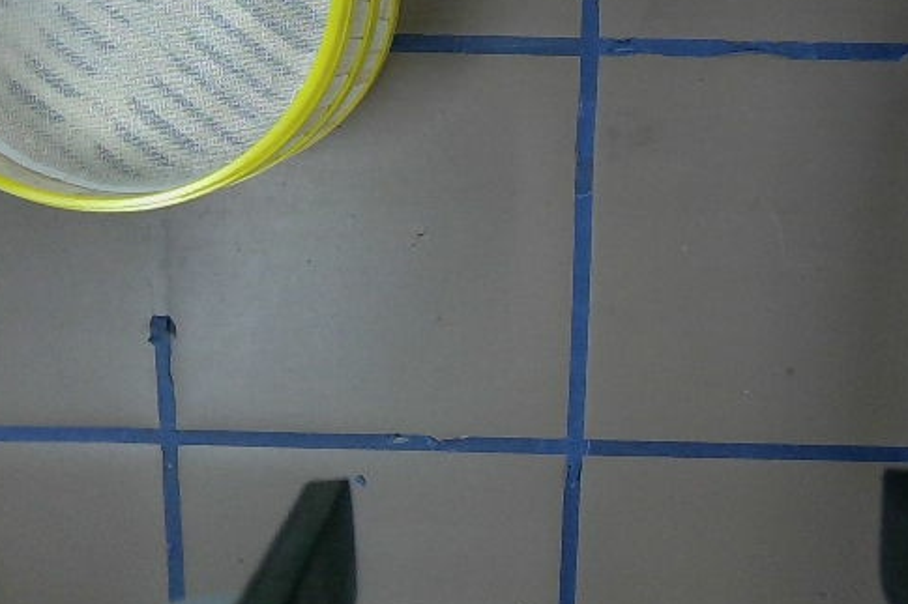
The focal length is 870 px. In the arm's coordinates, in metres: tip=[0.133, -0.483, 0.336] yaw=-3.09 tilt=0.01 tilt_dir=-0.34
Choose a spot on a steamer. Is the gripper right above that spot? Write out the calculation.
Steamer: at (341, 14)
Going straight down, the gripper lands at: (574, 218)
Error right in the image ≈ -0.097 m
Error up in the image ≈ 0.107 m
Image right, in the arm's axes = (cos(yaw), sin(yaw)) = (cos(-3.09), sin(-3.09)) = (-0.999, -0.052)
Image up, in the arm's axes = (-sin(yaw), cos(yaw)) = (0.052, -0.999)
Move = error right × image right + error up × image up = -0.097 × (-0.999, -0.052) + 0.107 × (0.052, -0.999) = (0.102, -0.102) m
New position = tip + move = (0.133, -0.483) + (0.102, -0.102) = (0.235, -0.585) m
Length of the move = √(0.102² + (-0.102)²) = 0.144 m
Lined up (within 0.02 m)? 0.144 ≥ 0.02, so no
